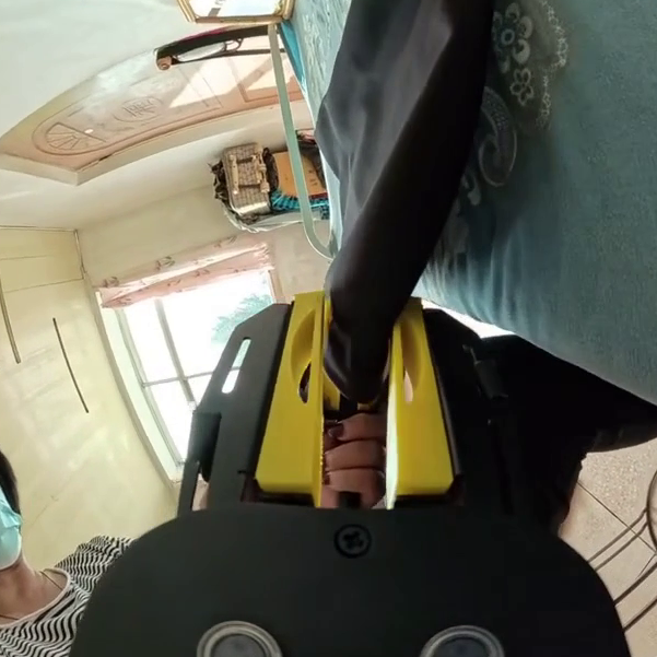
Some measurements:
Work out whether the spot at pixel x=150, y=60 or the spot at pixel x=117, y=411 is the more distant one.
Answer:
The spot at pixel x=117, y=411
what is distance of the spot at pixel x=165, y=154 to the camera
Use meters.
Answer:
2.20 meters
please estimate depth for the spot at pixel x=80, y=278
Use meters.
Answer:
3.44 meters
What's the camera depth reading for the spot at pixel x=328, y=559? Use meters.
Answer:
0.05 meters
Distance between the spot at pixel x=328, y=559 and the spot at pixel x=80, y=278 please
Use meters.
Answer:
4.90 meters
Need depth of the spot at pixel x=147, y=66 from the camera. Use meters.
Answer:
1.08 meters
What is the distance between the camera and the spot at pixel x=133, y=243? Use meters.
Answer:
3.43 meters
